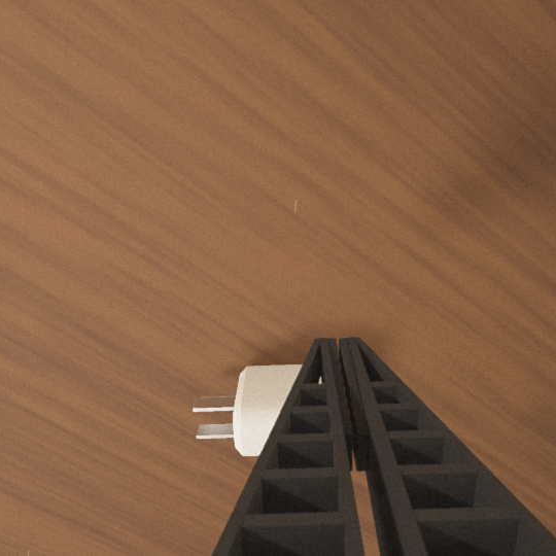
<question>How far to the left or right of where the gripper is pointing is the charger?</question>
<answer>left by 2.8 centimetres</answer>
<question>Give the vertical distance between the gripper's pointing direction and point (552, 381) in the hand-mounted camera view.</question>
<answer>down by 4.9 centimetres</answer>
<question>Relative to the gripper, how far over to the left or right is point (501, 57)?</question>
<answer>right by 5.9 centimetres</answer>
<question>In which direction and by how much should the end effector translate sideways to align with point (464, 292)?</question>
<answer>right by 5.7 centimetres</answer>
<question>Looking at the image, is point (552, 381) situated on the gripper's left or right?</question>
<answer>right</answer>
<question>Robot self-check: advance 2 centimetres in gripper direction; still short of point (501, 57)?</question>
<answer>yes</answer>
